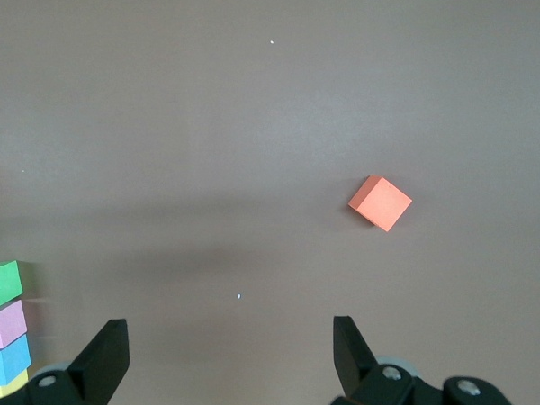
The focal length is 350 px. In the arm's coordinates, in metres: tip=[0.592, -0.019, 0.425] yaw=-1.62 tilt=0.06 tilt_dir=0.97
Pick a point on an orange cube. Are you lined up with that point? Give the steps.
Orange cube: pixel (379, 200)
Going straight down, the gripper lands at: (259, 211)
Error right in the image: about 0.183 m
Error up in the image: about 0.021 m
Image right, in the arm's axes = (cos(yaw), sin(yaw)) = (cos(-1.62), sin(-1.62)) = (-0.049, -0.999)
Image up, in the arm's axes = (-sin(yaw), cos(yaw)) = (0.999, -0.049)
Move = error right * image right + error up * image up = 0.183 * (-0.049, -0.999) + 0.021 * (0.999, -0.049) = (0.012, -0.184) m
Target = tip + move = (0.592, -0.019) + (0.012, -0.184) = (0.604, -0.203) m
Distance to move = sqrt(0.012^2 + (-0.184)^2) = 0.184 m
Lined up (within 0.02 m)? 0.184 >= 0.02, so no
